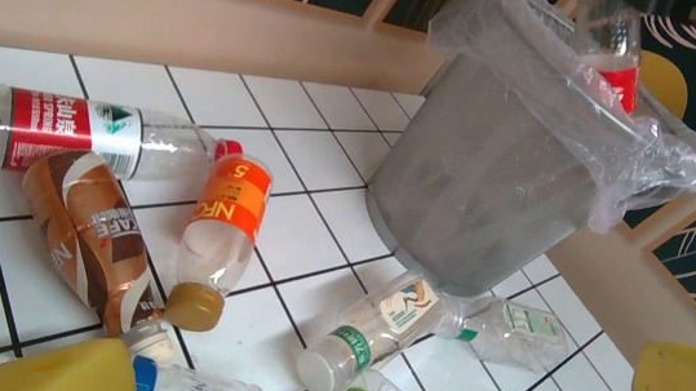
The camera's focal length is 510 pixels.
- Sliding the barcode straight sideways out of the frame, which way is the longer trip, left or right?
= right
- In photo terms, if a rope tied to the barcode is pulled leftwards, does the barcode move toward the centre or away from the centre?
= away from the centre
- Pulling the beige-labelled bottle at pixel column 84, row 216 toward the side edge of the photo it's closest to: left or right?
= left
